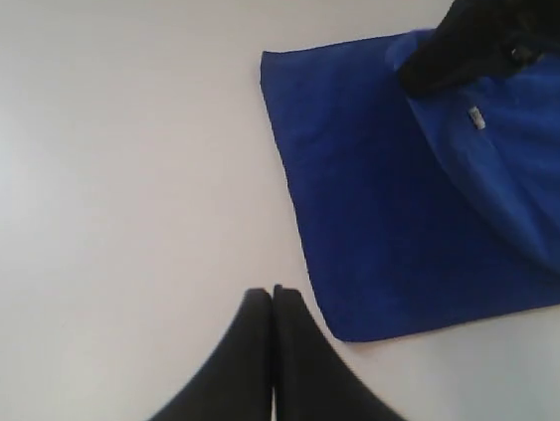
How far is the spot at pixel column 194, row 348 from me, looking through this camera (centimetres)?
37.4 centimetres
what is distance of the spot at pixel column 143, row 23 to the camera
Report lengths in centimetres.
51.8 centimetres
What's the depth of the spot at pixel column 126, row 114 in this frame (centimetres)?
46.6 centimetres
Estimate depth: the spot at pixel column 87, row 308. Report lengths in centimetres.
38.6 centimetres
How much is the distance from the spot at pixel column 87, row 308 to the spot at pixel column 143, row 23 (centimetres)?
30.8 centimetres
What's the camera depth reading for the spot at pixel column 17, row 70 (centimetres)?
48.8 centimetres
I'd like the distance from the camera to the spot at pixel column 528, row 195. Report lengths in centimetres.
42.2 centimetres
